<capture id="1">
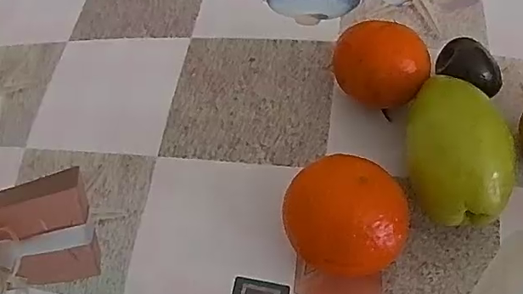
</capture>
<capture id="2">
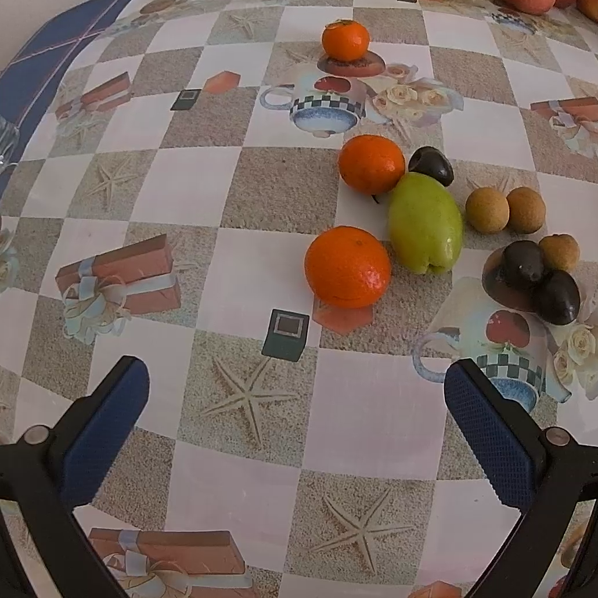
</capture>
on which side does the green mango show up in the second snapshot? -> right
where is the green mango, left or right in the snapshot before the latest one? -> right
